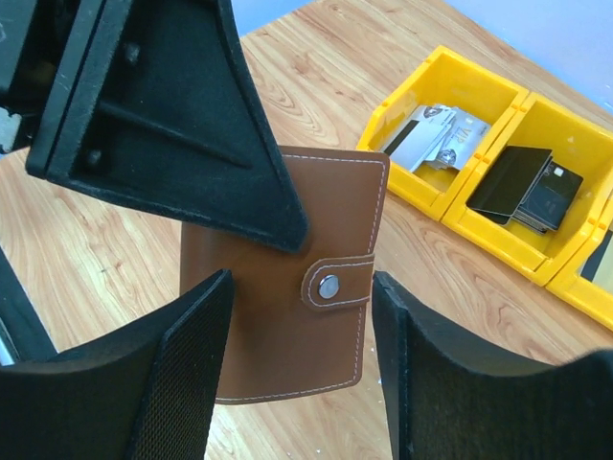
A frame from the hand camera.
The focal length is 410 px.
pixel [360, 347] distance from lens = 18.0cm
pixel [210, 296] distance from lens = 11.8cm
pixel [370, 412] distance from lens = 37.3cm
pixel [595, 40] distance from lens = 50.9cm
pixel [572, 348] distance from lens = 39.8cm
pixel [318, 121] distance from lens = 53.1cm
